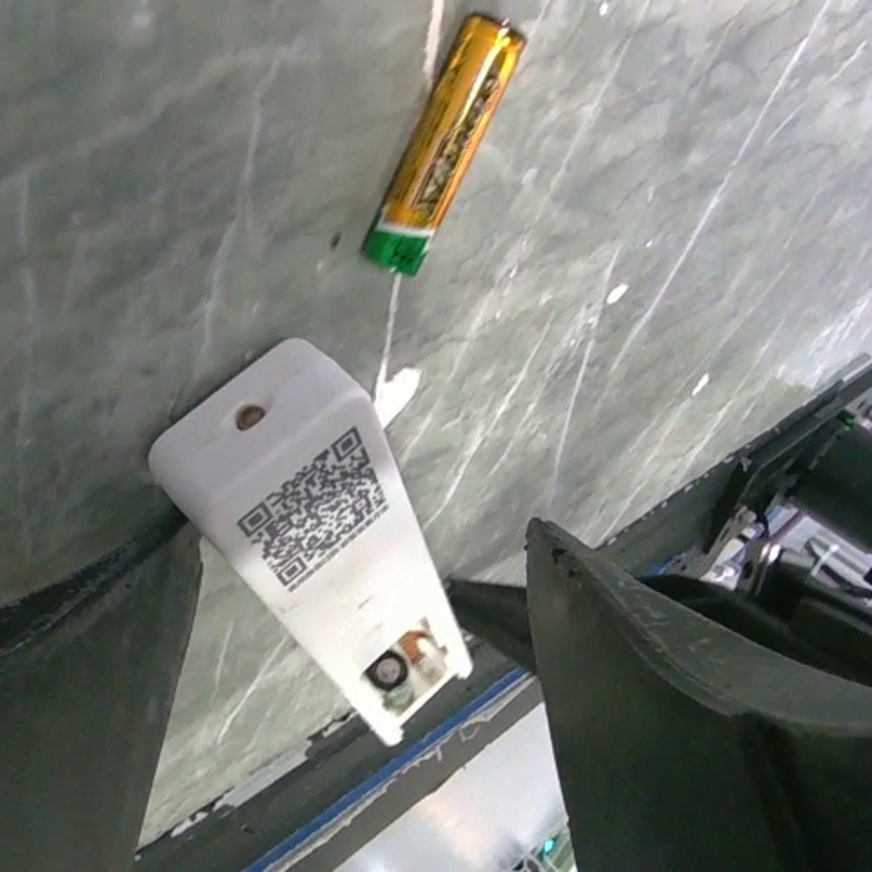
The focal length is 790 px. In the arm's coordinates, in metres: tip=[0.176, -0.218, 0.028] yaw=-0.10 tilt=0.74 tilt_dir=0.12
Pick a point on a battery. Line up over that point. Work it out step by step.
Battery: pixel (489, 44)
Where the gripper would land: (350, 527)
Error right in the picture ≈ 0.038 m
Error up in the picture ≈ 0.076 m
Picture right, in the arm's axes = (cos(yaw), sin(yaw)) = (cos(-0.10), sin(-0.10)) = (0.995, -0.100)
Picture up, in the arm's axes = (-sin(yaw), cos(yaw)) = (0.100, 0.995)
Move = error right · picture right + error up · picture up = 0.038 · (0.995, -0.100) + 0.076 · (0.100, 0.995) = (0.045, 0.072) m
New position = tip + move = (0.176, -0.218) + (0.045, 0.072) = (0.221, -0.146) m
Length of the move = √(0.045² + 0.072²) = 0.085 m
Lined up already (within 0.02 m)? 0.085 ≥ 0.02, so no
